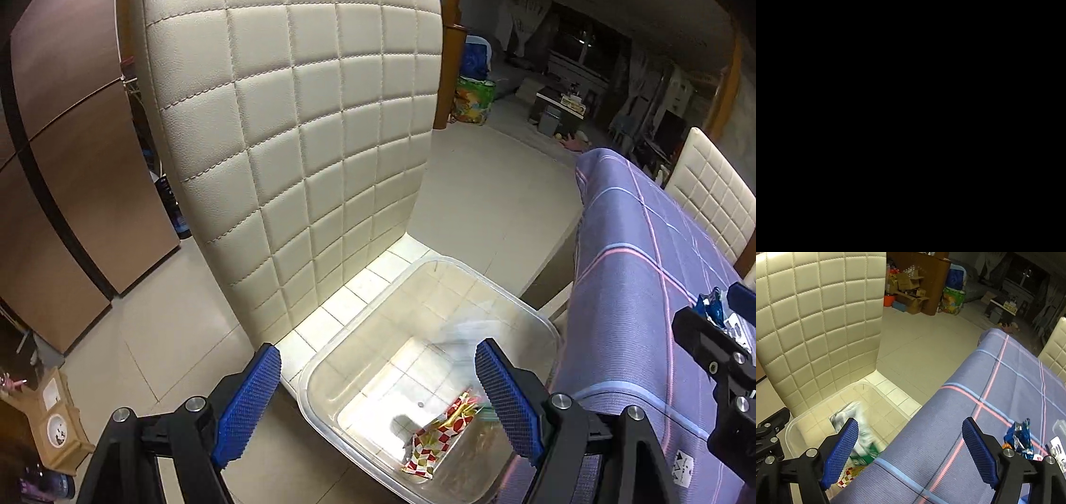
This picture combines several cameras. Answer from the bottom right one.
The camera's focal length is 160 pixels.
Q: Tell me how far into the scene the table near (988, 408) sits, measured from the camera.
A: 24.0 centimeters
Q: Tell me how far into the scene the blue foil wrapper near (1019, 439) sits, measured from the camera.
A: 18.6 centimeters
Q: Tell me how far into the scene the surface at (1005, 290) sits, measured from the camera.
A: 443.7 centimeters
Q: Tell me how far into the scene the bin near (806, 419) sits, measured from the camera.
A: 31.0 centimeters
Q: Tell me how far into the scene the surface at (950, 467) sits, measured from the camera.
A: 16.5 centimeters
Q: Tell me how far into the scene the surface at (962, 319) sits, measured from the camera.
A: 247.1 centimeters
